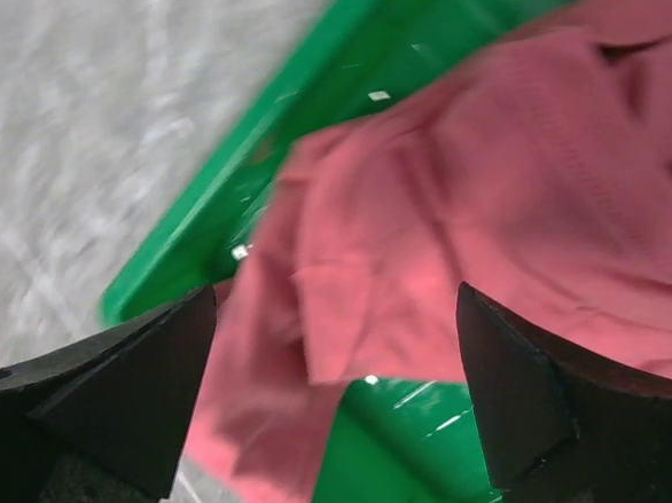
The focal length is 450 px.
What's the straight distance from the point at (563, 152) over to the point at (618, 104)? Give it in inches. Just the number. 0.9
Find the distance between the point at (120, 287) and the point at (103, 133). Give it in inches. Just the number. 4.0
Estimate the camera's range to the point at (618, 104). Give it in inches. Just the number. 5.4
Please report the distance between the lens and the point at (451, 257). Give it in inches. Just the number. 6.8
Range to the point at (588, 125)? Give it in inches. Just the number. 5.5
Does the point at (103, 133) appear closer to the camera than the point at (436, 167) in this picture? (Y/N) N
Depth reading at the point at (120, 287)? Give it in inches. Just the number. 7.9
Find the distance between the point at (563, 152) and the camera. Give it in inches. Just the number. 5.6
